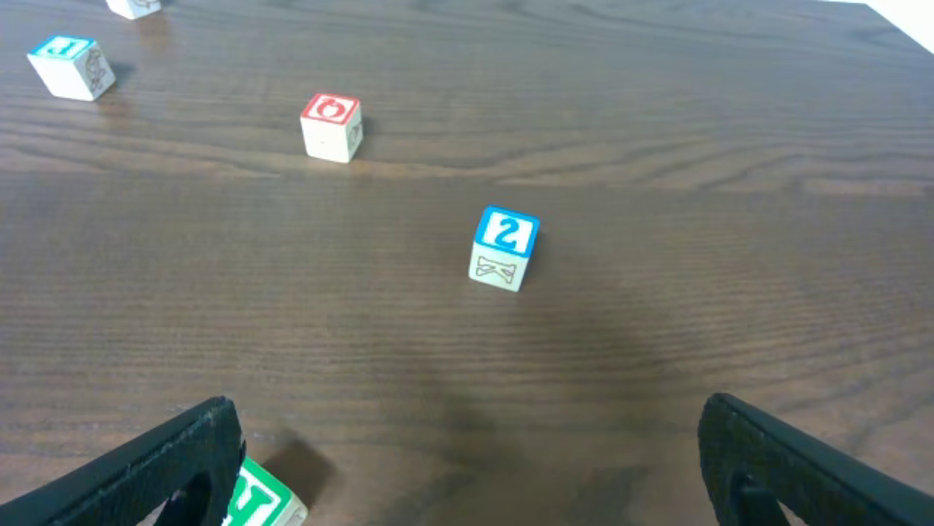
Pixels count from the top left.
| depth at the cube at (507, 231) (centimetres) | 24.6 |
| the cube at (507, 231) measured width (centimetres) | 2.9 |
